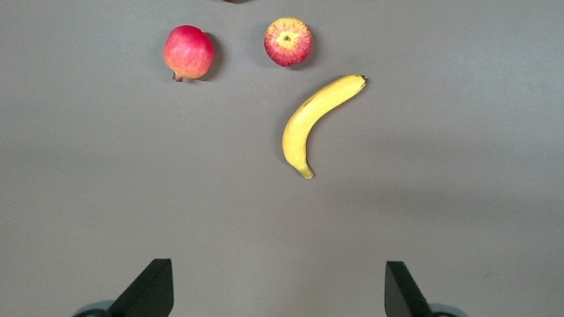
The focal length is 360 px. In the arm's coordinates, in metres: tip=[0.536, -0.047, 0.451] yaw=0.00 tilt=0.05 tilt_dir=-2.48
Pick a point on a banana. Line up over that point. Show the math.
Banana: at (347, 87)
Spot straight below the gripper: (306, 149)
Gap right in the image ~ 0.066 m
Gap up in the image ~ 0.099 m
Image right, in the arm's axes = (cos(yaw), sin(yaw)) = (cos(0.00), sin(0.00)) = (1.000, 0.000)
Image up, in the arm's axes = (-sin(yaw), cos(yaw)) = (0.000, 1.000)
Move = gap right * image right + gap up * image up = 0.066 * (1.000, 0.000) + 0.099 * (0.000, 1.000) = (0.066, 0.099) m
New position = tip + move = (0.536, -0.047) + (0.066, 0.099) = (0.602, 0.052) m
Distance to move = sqrt(0.066**2 + 0.099**2) = 0.119 m
Lined up before the move (within 0.02 m)? 0.119 >= 0.02, so no
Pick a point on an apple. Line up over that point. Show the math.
Apple: at (289, 36)
Spot straight below the gripper: (306, 149)
Gap right in the image ~ -0.020 m
Gap up in the image ~ 0.173 m
Image right, in the arm's axes = (cos(yaw), sin(yaw)) = (cos(0.00), sin(0.00)) = (1.000, 0.000)
Image up, in the arm's axes = (-sin(yaw), cos(yaw)) = (0.000, 1.000)
Move = gap right * image right + gap up * image up = -0.020 * (1.000, 0.000) + 0.173 * (0.000, 1.000) = (-0.020, 0.173) m
New position = tip + move = (0.536, -0.047) + (-0.020, 0.173) = (0.516, 0.126) m
Distance to move = sqrt((-0.020)**2 + 0.173**2) = 0.174 m
Lined up before the move (within 0.02 m)? 0.174 >= 0.02, so no
